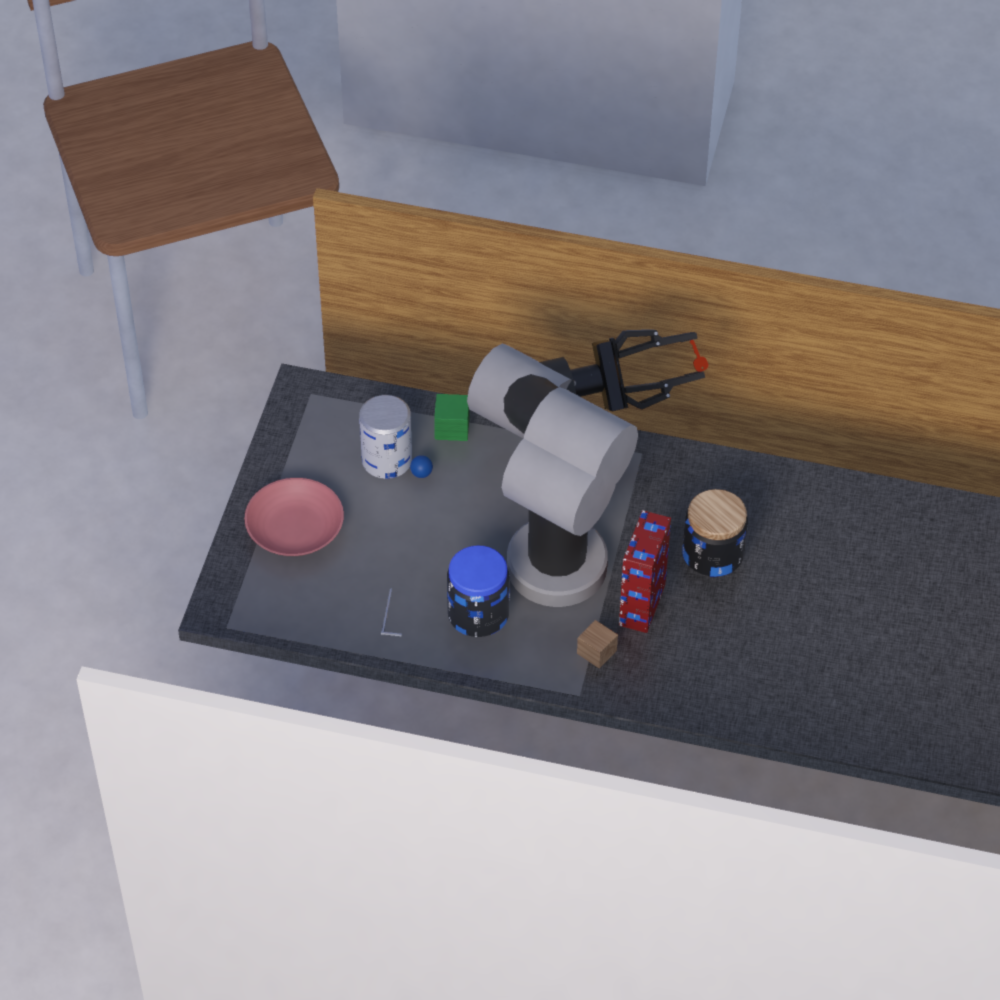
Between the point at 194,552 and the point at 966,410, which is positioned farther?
the point at 194,552

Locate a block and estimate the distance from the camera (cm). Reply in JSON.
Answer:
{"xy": [597, 644], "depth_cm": 376.0}

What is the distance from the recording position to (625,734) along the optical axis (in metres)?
4.571

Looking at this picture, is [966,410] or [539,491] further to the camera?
[966,410]

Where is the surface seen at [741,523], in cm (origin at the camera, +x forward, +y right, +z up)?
(381.7, 33.8, -3.3)

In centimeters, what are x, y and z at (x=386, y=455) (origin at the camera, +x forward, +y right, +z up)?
(394.3, -16.4, 6.4)

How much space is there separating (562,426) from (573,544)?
19.2 centimetres

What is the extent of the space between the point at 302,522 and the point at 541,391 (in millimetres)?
407

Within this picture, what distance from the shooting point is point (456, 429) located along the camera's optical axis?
4015 millimetres

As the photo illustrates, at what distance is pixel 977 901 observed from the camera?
3316 millimetres

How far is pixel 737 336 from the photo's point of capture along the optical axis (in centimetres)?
419.0

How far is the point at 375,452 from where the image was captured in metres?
3.942

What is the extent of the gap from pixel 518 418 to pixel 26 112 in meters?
2.038

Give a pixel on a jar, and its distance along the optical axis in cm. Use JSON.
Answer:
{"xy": [478, 591], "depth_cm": 373.1}

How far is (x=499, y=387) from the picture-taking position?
12.760ft

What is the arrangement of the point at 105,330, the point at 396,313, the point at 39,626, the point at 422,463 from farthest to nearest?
the point at 105,330 → the point at 39,626 → the point at 396,313 → the point at 422,463

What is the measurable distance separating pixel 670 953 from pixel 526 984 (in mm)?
258

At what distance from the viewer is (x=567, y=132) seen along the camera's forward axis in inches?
210.27

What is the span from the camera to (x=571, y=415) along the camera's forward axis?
3.690 meters
